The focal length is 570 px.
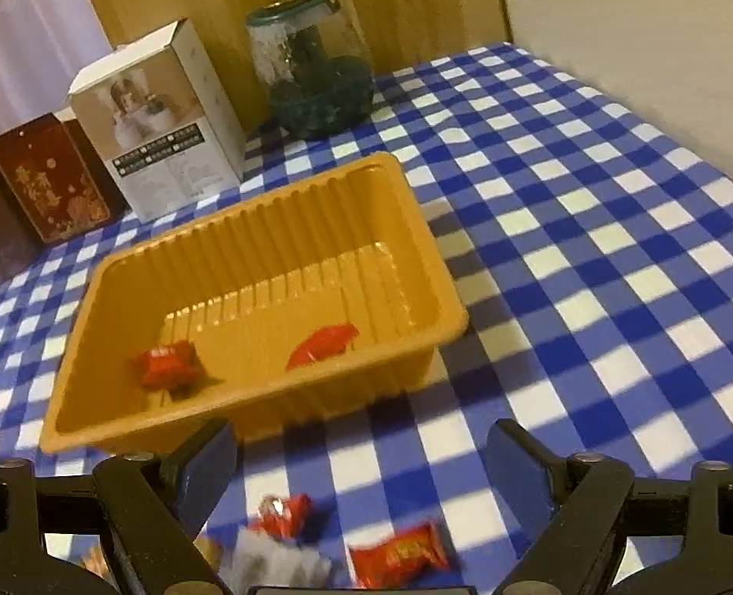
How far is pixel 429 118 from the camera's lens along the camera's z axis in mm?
614

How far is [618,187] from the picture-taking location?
43.6 cm

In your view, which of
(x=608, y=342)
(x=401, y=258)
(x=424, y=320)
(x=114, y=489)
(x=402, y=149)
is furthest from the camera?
(x=402, y=149)

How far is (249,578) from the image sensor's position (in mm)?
253

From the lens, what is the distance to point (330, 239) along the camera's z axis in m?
0.46

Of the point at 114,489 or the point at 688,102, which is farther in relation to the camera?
the point at 688,102

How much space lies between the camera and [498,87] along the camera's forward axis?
0.63 metres

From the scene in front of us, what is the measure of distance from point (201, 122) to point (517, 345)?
408 mm

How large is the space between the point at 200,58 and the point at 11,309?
36.7 cm

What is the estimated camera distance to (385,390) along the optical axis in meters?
0.34

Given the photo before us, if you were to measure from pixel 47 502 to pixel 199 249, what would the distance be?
1.305 feet

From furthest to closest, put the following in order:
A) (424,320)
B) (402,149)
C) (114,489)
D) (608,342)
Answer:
(402,149), (424,320), (608,342), (114,489)

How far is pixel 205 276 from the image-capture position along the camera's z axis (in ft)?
1.55

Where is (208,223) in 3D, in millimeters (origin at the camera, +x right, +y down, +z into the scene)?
(-127, -60, 453)

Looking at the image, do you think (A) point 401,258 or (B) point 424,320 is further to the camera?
(A) point 401,258

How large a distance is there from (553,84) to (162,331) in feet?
1.59

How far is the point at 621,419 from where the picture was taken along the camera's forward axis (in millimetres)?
289

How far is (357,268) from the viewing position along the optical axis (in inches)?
17.81

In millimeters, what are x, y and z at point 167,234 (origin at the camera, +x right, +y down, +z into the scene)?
(-165, -52, 459)

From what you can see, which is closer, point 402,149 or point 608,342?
point 608,342

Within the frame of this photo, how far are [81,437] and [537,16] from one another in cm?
66.1

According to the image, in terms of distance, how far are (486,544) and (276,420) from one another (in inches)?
5.92

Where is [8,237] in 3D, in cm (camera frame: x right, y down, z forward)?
(-45.0, -7.5, 62.4)
